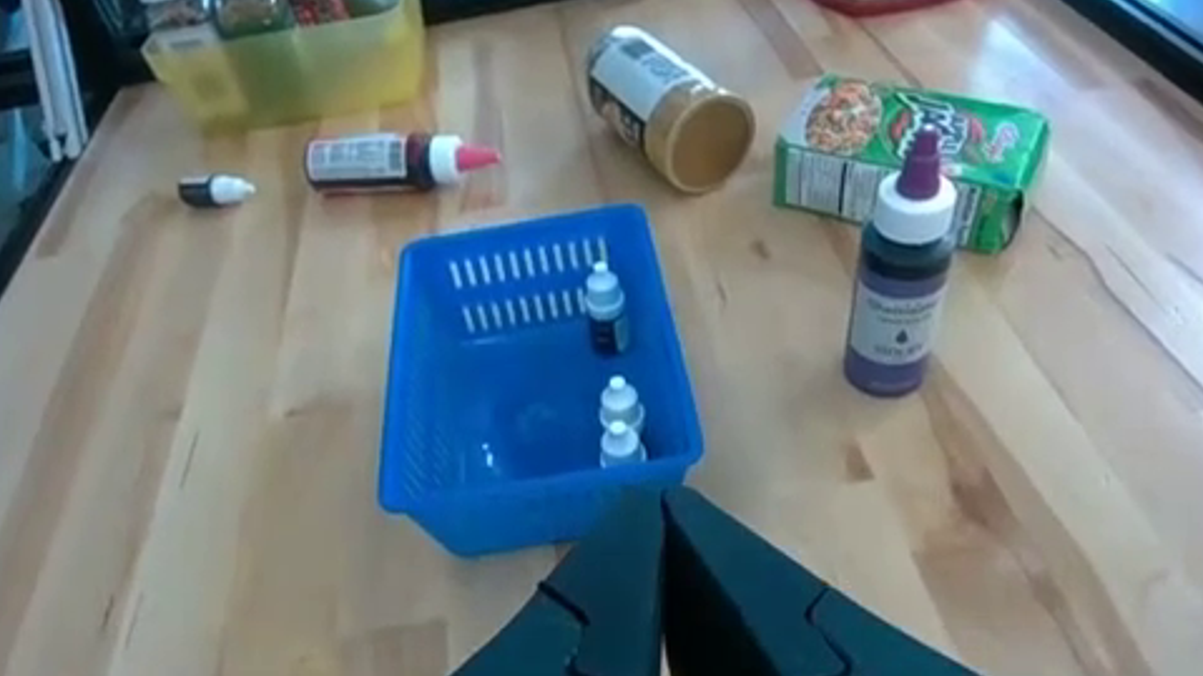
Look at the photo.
If y coordinates were measured upward from the bottom edge of the photo, which of the green packet at [847, 129] or the small purple bottle at [910, 245] would have the larger y?

the green packet

With scissors working down from the picture's top, which of the green packet at [847, 129] or the small purple bottle at [910, 245] do they reach first?

the green packet

